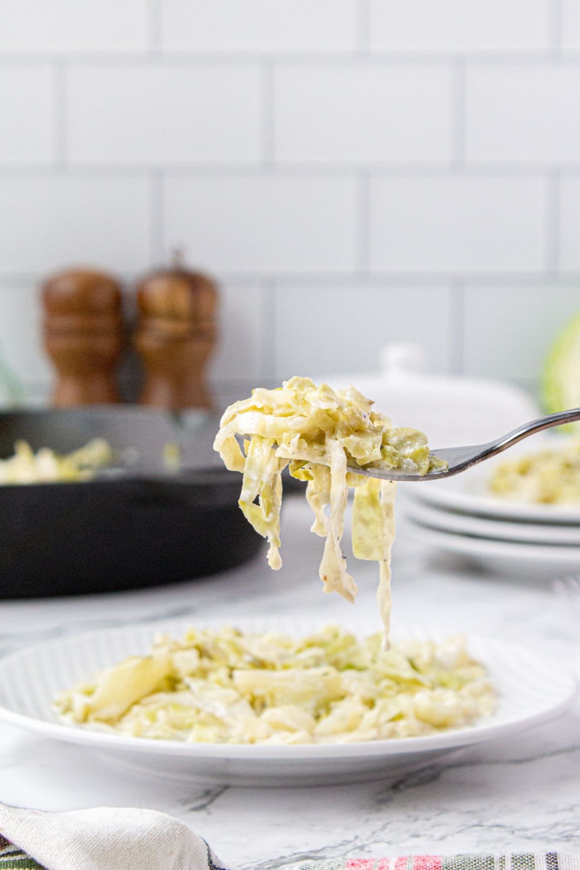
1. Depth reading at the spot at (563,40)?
108.0 cm from the camera.
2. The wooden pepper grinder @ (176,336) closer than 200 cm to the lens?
yes
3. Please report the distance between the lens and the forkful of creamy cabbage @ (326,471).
The camera is 57.7 cm from the forkful of creamy cabbage @ (326,471).
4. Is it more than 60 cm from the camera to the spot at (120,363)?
yes
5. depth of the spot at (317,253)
I'd estimate 109.4 cm.
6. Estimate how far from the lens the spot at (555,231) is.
Estimated at 109.8 cm.
